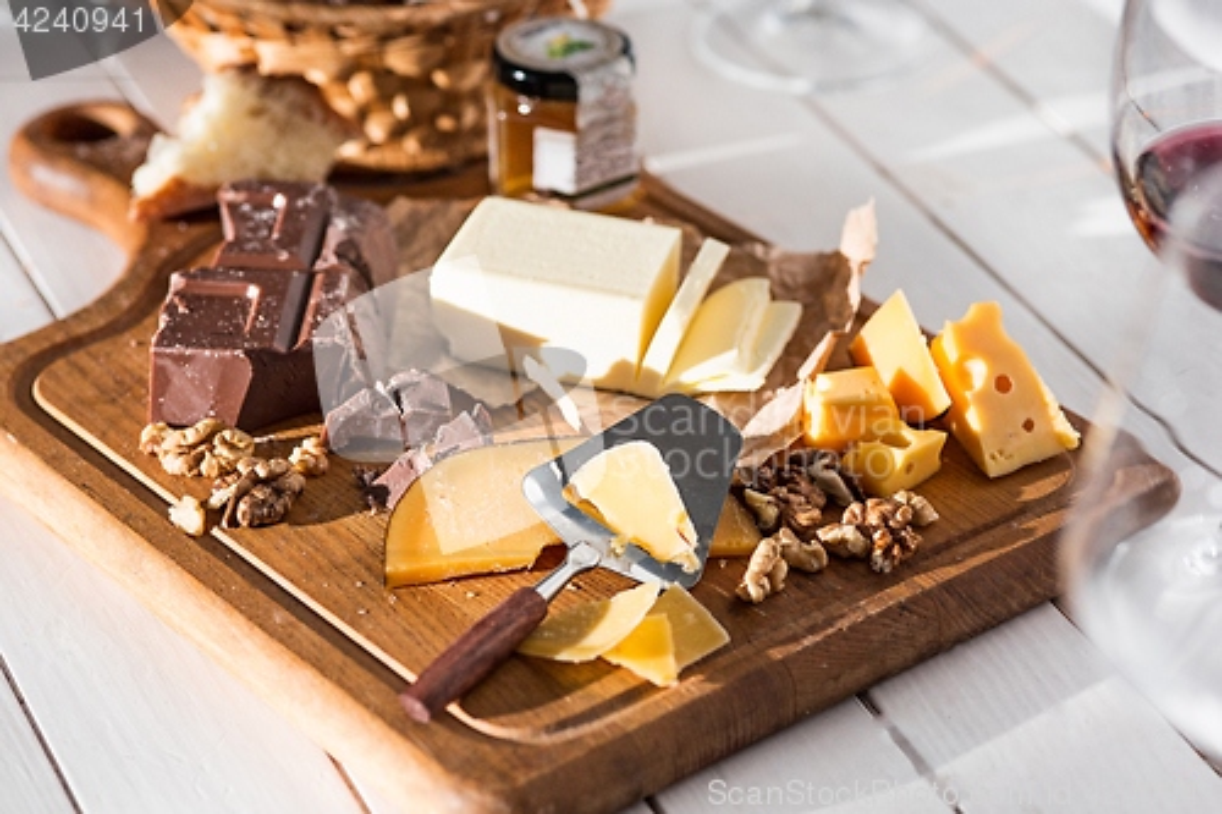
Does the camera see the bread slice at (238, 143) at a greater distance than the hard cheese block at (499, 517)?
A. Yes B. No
A
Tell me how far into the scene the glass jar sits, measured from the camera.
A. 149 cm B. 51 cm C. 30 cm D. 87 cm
D
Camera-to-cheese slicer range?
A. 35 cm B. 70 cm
B
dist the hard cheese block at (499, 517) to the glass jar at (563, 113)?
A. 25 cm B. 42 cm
A
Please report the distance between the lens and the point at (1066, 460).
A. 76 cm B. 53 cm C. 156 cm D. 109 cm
A
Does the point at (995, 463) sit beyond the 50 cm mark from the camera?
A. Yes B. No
A
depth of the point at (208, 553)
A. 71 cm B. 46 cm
A
